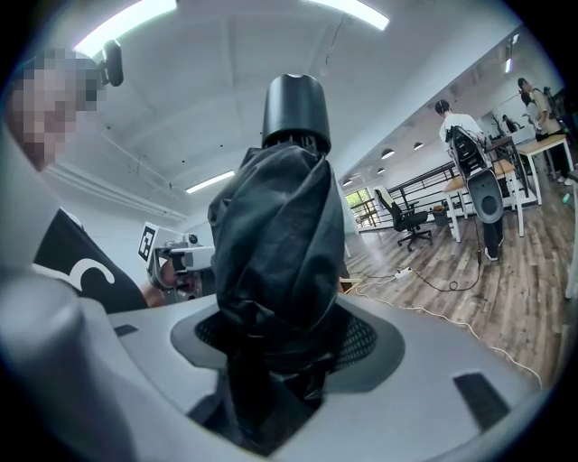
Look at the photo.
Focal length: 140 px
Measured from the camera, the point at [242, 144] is eleven feet away.
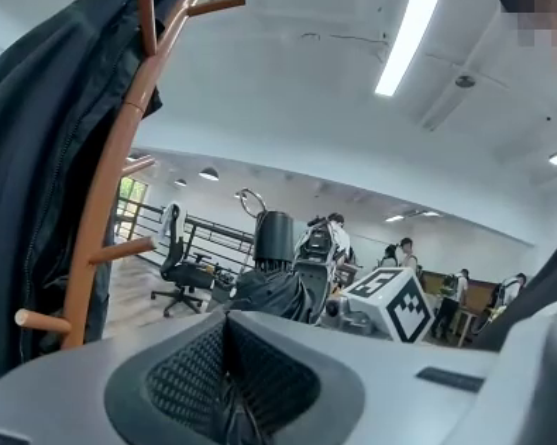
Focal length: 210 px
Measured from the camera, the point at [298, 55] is eight feet away.
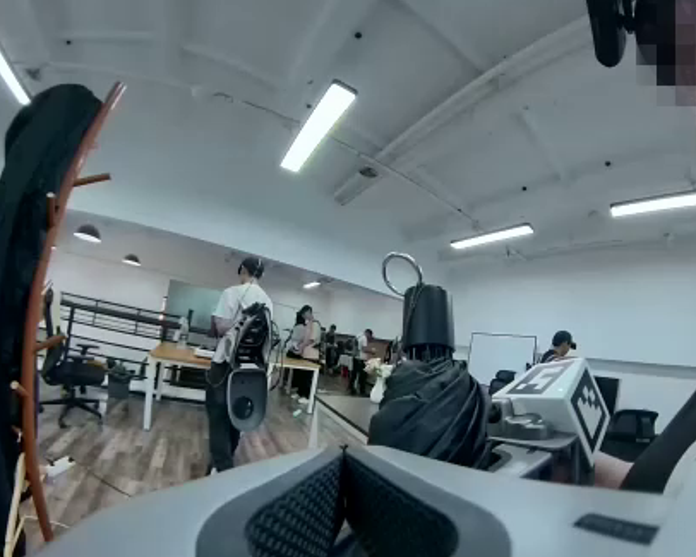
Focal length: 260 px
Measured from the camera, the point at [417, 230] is sixteen feet away.
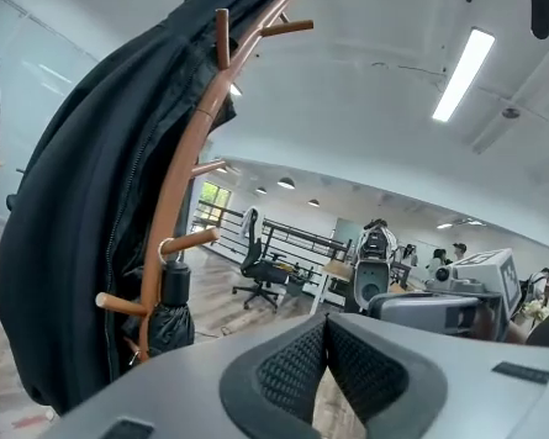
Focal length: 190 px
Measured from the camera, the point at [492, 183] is six feet away.
